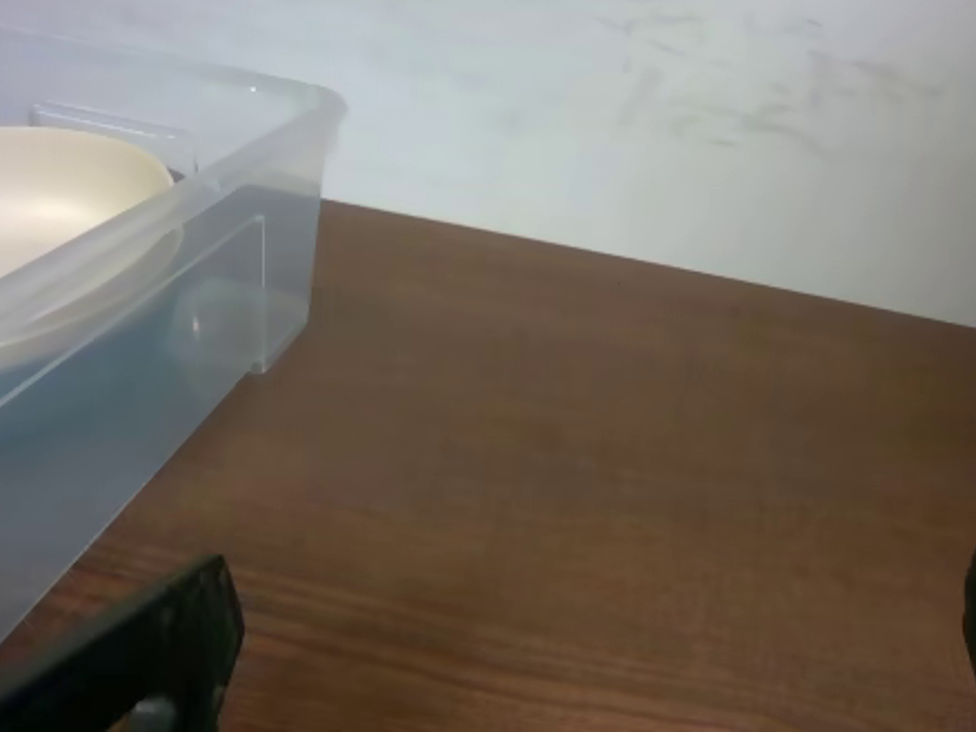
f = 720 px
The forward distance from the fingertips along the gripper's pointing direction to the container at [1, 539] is 105 mm.
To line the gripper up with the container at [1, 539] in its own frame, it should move 186 mm to the left and 84 mm down.
